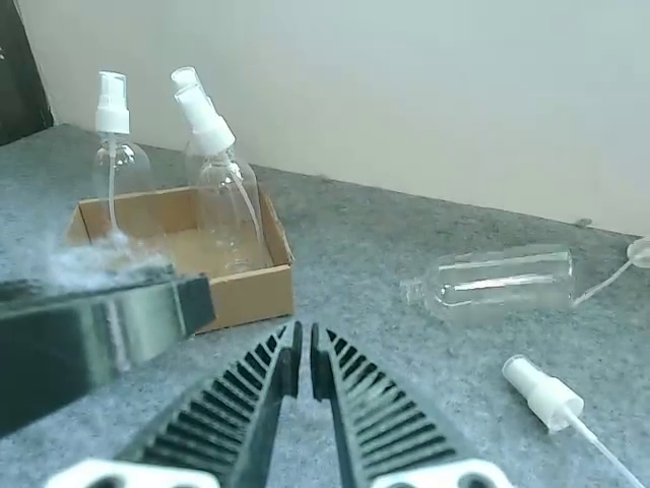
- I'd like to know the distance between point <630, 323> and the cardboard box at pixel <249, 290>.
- 261 millimeters
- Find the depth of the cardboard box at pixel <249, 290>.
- 304 millimeters
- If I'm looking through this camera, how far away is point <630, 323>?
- 315 millimeters
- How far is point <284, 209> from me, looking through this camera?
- 463 millimeters
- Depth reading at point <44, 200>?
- 488 millimeters
